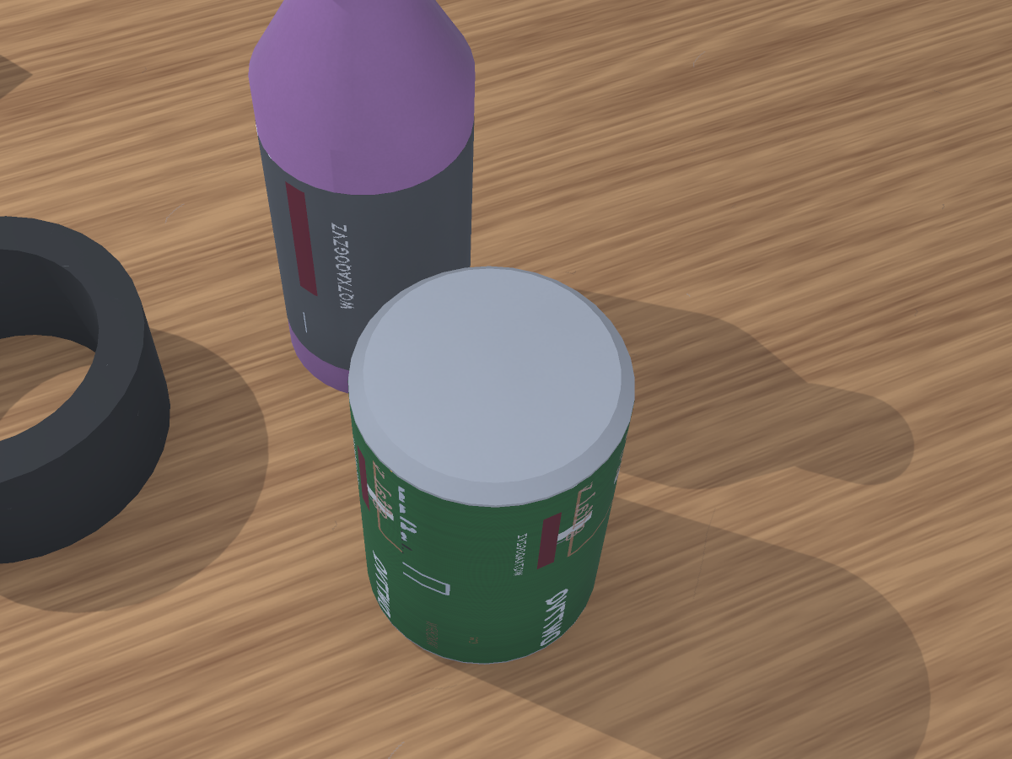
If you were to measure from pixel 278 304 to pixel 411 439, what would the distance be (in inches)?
6.84

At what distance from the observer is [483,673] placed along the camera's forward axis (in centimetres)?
41.1

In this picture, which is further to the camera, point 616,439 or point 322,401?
point 322,401

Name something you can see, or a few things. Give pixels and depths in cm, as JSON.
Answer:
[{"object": "can", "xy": [487, 457], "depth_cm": 32.7}]

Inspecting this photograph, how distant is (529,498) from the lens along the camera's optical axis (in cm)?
32.5

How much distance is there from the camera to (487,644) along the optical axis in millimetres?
396

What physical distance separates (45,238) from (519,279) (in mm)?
175

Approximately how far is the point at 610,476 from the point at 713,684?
0.102 m

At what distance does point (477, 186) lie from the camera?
522mm

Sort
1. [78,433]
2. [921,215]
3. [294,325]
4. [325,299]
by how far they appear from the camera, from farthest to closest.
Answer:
[921,215] > [294,325] > [325,299] > [78,433]

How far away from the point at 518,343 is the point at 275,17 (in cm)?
11.5

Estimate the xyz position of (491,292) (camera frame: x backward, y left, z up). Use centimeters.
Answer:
(-35.5, 0.4, 2.3)

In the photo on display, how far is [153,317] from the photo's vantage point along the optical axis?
0.481 metres

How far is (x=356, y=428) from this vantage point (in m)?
0.338

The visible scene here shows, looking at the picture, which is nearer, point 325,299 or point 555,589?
point 555,589

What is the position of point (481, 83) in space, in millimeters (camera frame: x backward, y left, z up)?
(-553, 10, 123)

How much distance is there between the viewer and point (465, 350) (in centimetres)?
34.4

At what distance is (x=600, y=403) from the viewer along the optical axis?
0.337m
